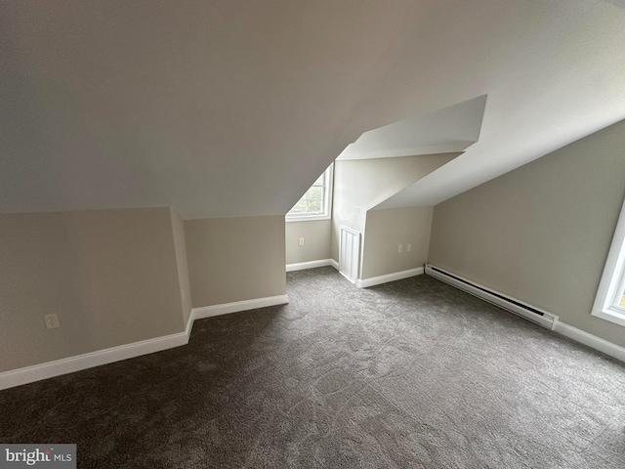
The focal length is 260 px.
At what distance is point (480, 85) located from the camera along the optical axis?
1.39 meters

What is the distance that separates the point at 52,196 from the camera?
1599 millimetres

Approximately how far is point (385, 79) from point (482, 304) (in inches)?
113

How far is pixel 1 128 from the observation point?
3.50 ft

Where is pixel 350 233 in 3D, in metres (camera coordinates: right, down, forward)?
(0.51, -0.02, 3.56)

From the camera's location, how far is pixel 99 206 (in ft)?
5.98

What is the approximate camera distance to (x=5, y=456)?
1.39m

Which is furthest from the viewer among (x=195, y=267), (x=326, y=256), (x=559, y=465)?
(x=326, y=256)

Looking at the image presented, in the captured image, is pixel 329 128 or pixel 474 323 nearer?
pixel 329 128

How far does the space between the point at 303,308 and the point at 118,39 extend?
256cm

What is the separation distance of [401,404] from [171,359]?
179cm

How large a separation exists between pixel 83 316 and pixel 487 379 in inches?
120

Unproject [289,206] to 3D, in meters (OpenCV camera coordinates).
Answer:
(-0.23, -0.28, 2.61)

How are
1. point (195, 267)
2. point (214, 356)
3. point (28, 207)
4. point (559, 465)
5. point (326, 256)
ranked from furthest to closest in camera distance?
1. point (326, 256)
2. point (195, 267)
3. point (214, 356)
4. point (28, 207)
5. point (559, 465)

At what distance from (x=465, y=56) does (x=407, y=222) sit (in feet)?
8.46

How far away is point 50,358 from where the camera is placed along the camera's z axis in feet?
6.31

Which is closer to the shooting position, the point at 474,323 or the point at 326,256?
the point at 474,323

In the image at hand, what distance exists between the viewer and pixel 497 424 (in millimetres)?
1596

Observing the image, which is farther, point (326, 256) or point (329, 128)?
point (326, 256)

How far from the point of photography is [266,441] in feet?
4.85

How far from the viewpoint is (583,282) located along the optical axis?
2344 millimetres

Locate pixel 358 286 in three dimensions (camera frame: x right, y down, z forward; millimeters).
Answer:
(607, 684, 3424)

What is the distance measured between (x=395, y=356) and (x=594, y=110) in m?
2.29
